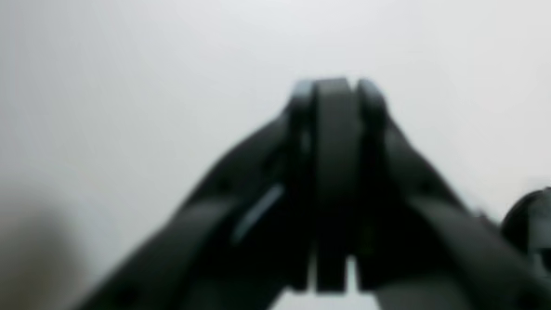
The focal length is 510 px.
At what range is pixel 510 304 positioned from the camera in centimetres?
6.0

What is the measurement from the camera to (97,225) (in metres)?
0.169

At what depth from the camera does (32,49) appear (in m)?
0.154

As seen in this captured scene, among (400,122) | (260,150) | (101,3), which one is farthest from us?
(400,122)

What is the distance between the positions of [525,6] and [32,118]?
235mm

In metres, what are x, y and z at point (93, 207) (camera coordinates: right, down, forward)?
(-0.057, 0.017, 0.168)

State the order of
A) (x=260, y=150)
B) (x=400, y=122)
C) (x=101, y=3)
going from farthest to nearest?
(x=400, y=122) > (x=101, y=3) > (x=260, y=150)

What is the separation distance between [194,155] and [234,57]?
0.124 feet

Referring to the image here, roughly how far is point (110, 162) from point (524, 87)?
0.212 m

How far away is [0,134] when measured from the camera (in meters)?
0.154

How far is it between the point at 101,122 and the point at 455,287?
130 millimetres

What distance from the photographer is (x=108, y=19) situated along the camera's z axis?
163mm

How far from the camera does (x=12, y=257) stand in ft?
0.523

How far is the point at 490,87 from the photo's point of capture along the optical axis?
247mm

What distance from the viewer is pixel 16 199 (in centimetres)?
15.8

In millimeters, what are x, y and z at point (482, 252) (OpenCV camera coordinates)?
(29, 14, 69)

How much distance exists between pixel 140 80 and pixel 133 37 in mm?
14

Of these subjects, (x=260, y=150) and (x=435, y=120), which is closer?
(x=260, y=150)

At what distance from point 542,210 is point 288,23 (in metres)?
0.173

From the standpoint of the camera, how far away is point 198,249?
0.073 m

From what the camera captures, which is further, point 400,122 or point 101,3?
point 400,122

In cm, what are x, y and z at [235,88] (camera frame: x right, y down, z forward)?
(-1.4, -2.4, 18.4)
